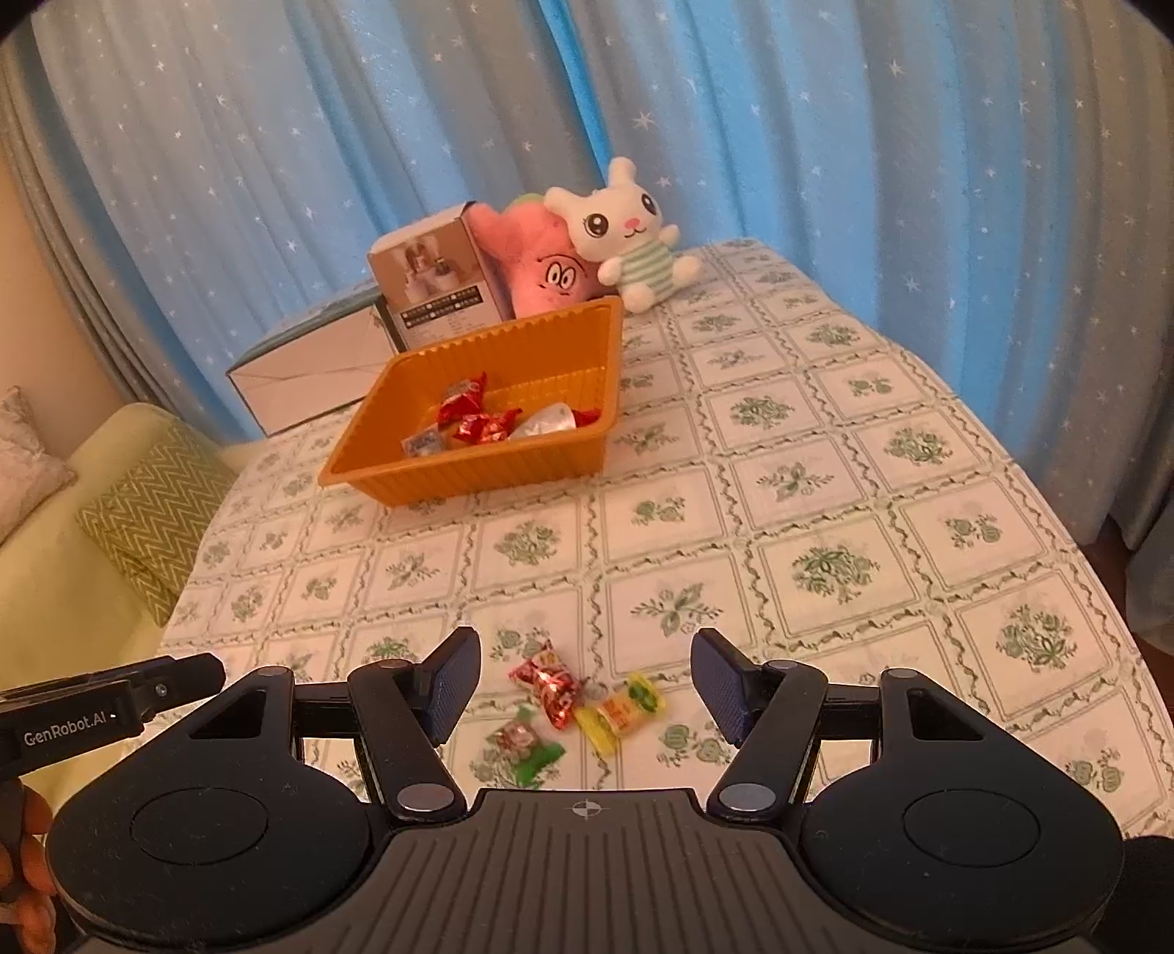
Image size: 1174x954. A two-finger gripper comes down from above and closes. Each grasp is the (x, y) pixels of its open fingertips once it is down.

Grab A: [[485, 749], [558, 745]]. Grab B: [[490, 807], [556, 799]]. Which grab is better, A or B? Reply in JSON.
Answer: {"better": "A", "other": "misses"}

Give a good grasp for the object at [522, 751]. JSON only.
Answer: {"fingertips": [[490, 749], [553, 740]]}

